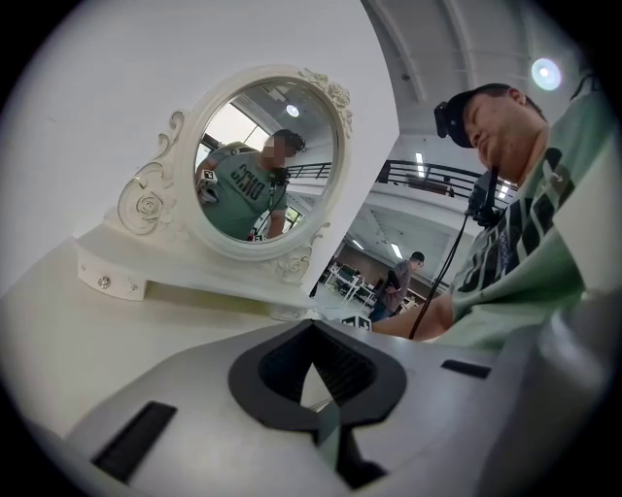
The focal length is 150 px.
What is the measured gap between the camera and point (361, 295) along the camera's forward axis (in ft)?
16.610

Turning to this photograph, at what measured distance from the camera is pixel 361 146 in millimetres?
562

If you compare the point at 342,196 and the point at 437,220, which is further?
the point at 437,220

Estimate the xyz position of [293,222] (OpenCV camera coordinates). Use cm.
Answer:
(-6.4, -9.4, 54.9)

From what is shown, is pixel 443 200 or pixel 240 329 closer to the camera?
pixel 240 329

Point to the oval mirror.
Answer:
(264, 165)

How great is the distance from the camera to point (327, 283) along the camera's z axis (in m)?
5.166

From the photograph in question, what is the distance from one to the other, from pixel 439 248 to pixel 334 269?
10.851ft

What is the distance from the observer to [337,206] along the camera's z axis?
24.64 inches

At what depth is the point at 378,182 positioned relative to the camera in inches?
114.66

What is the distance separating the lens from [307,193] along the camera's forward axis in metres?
0.543

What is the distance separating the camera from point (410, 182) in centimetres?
256.8

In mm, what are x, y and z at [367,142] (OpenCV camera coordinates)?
(270, -501, 583)

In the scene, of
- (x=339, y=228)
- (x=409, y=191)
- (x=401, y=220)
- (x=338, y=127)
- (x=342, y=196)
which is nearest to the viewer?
(x=338, y=127)

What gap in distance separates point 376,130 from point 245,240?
80.4 cm

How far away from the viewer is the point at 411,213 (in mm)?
2233

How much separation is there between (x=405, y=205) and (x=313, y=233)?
254.1 centimetres

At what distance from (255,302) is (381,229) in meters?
4.042
